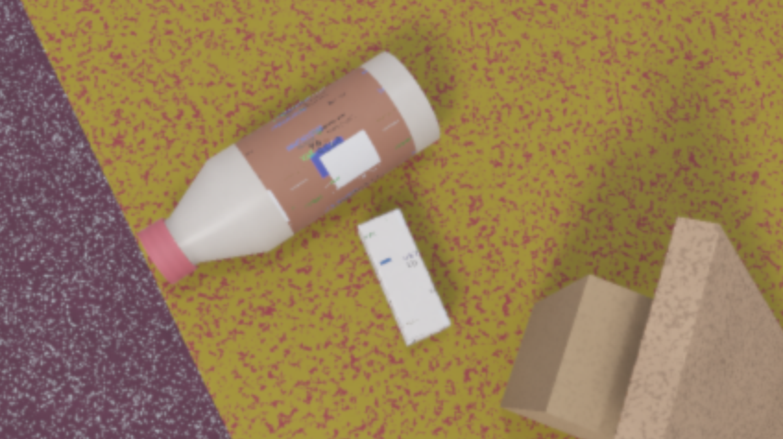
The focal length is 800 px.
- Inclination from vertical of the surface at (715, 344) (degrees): 36 degrees
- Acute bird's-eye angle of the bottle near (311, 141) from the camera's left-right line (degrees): 35 degrees
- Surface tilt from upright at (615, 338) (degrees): 90 degrees
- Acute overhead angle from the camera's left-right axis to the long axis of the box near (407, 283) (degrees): 66 degrees
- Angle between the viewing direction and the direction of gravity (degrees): 12 degrees
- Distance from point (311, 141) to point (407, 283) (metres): 0.084m
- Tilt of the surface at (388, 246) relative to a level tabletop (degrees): 0 degrees
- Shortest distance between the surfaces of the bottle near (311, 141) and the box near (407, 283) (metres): 0.014m
